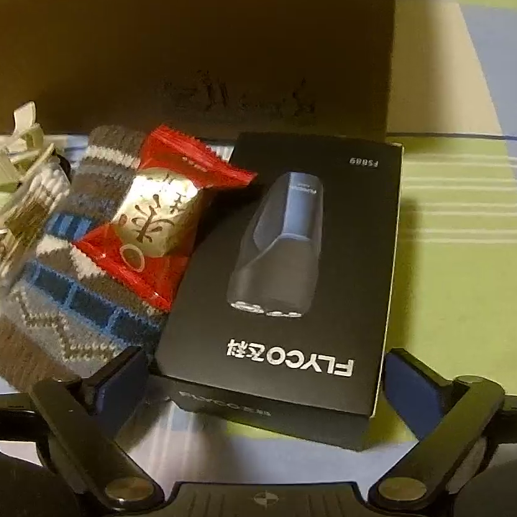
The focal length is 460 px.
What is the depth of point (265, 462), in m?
0.173
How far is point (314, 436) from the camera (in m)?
0.169
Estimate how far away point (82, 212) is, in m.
0.206
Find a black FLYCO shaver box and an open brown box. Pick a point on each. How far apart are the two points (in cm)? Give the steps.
Black FLYCO shaver box: pixel (291, 274), depth ≈ 17.1 cm
Open brown box: pixel (167, 38), depth ≈ 21.6 cm
Difference in the image plane ≈ 13.0 cm
Depth difference = 21.6 - 17.1 = 4.5 cm
Total distance = sqrt(difference in the image plane^2 + depth difference^2) = sqrt(13.0^2 + 4.5^2) = 13.8 cm
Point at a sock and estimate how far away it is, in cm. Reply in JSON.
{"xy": [79, 274], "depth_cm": 19.1}
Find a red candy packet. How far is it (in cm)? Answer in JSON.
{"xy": [160, 219], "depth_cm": 17.4}
